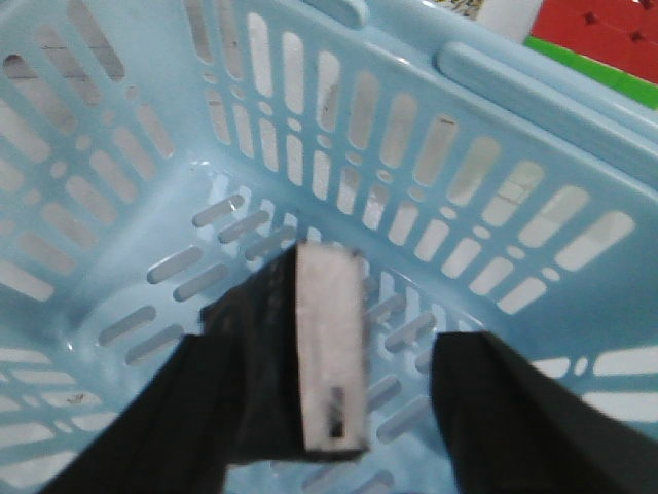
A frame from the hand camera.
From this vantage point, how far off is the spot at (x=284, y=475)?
0.291 meters
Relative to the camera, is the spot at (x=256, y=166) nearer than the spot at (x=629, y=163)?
no
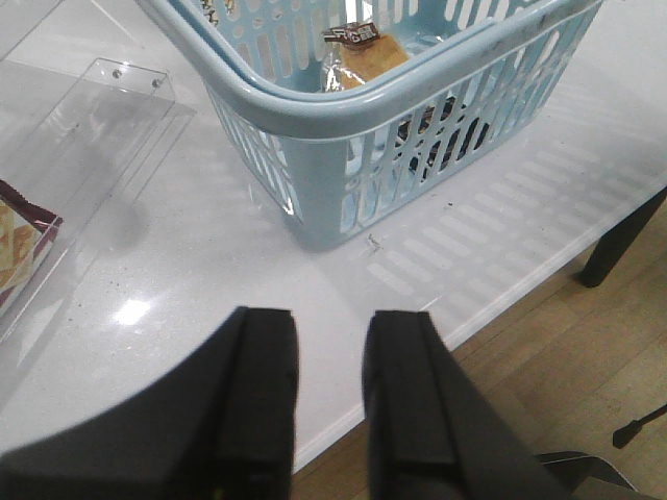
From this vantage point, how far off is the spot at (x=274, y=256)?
0.413 meters
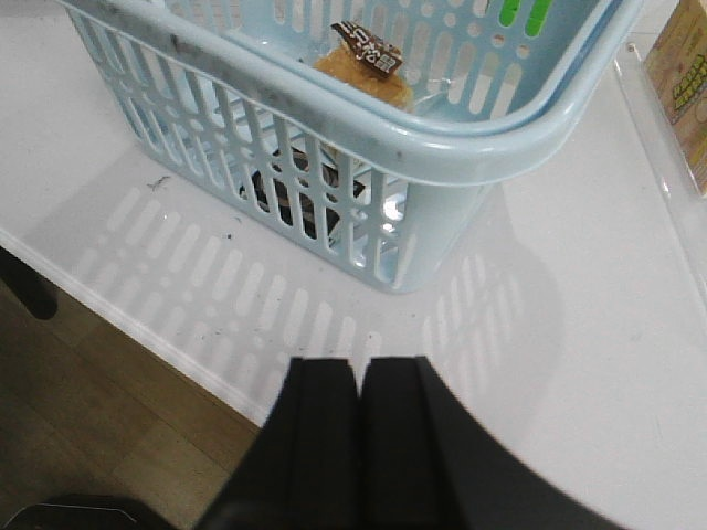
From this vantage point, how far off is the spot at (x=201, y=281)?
0.376 meters
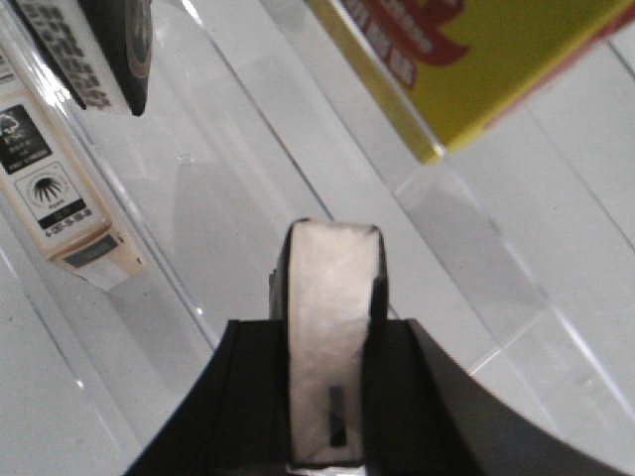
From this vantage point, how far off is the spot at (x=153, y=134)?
0.261 meters
